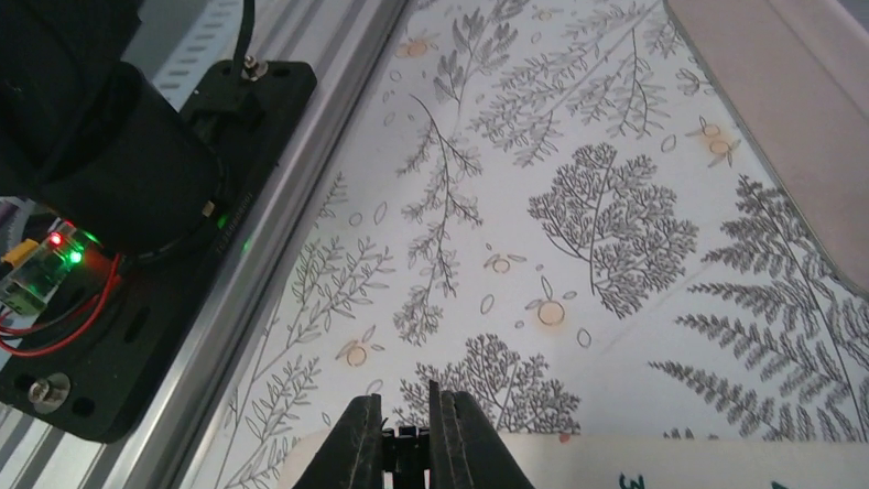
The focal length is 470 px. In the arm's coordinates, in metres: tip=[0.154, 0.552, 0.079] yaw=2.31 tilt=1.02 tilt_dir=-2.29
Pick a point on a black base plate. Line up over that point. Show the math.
Black base plate: at (118, 359)
Spot straight below the gripper: (455, 470)
Error right in the picture ≈ -0.130 m
Error up in the picture ≈ 0.041 m
Picture right, in the arm's axes = (cos(yaw), sin(yaw)) = (cos(2.31), sin(2.31)) = (-0.674, 0.739)
Picture up, in the arm's axes = (-sin(yaw), cos(yaw)) = (-0.739, -0.674)
Move = error right × picture right + error up × picture up = -0.130 × (-0.674, 0.739) + 0.041 × (-0.739, -0.674) = (0.057, -0.124) m
Goal = tip + move = (0.154, 0.552) + (0.057, -0.124) = (0.211, 0.428) m
Length of the move = √(0.057² + (-0.124)²) = 0.136 m
Already lined up (within 0.02 m)? 0.136 ≥ 0.02, so no
